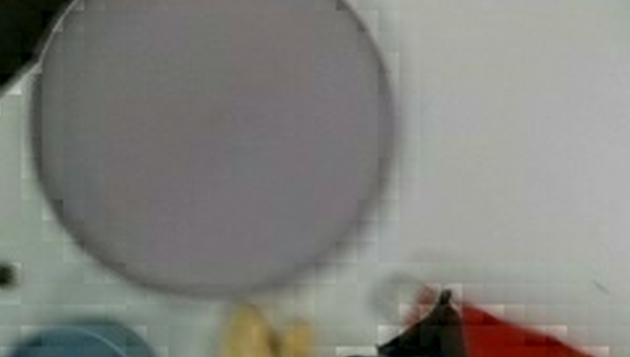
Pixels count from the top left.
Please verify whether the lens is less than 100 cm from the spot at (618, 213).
Yes
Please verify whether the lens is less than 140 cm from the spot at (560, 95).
Yes
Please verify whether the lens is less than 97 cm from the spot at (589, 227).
Yes
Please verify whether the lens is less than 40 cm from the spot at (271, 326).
No
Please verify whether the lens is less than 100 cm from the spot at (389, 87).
Yes
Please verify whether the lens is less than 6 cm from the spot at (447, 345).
No
